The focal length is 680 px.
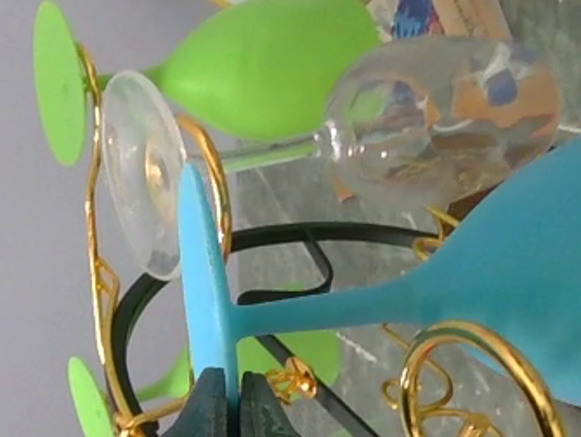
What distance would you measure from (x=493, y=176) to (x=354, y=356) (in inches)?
14.01

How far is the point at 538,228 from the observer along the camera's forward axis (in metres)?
0.155

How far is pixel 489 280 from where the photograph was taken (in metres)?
0.154

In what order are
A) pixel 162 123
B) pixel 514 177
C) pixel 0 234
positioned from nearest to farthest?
1. pixel 514 177
2. pixel 162 123
3. pixel 0 234

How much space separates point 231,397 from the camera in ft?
0.396

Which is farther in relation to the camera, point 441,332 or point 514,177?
point 514,177

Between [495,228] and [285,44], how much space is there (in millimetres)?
219

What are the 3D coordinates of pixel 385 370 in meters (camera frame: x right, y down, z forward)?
(0.081, 0.130, 0.577)

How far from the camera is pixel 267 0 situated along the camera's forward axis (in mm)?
372

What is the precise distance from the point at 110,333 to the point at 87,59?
12.3 centimetres

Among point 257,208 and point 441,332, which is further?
point 257,208

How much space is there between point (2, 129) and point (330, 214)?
0.948ft

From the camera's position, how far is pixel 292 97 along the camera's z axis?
35.8 centimetres

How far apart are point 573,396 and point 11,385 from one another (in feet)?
1.931

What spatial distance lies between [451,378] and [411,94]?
0.312 metres

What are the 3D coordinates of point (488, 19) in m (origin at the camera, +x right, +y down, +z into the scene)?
(0.118, -0.118, 0.430)

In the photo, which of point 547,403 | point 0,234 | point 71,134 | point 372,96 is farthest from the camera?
point 0,234

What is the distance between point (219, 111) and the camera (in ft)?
1.181

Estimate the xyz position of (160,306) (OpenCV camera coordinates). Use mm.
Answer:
(-138, 93, 709)

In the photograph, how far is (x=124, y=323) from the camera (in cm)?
31.8

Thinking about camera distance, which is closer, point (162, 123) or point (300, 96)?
point (162, 123)

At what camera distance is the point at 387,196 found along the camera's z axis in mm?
276

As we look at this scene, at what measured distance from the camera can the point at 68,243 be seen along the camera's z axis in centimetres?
63.0
